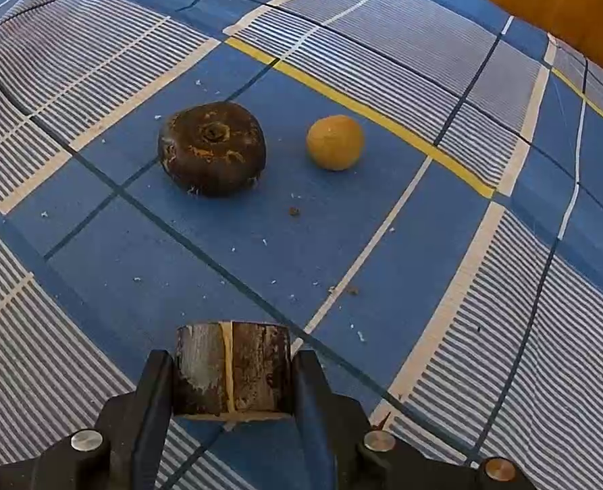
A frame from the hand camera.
Input: Please tell me the depth of the spot at pixel (315, 74) as seen from the camera. Give it in mm. Leave out the unit.
Output: 210
Input: Please tell me the depth of the spot at pixel (75, 249) as seen from the camera. Give it in mm. Leave out the unit.
Output: 147
Input: Please tell me the depth of the spot at pixel (394, 95) as seen from the camera. Give it in mm. Leave out the unit.
Output: 209
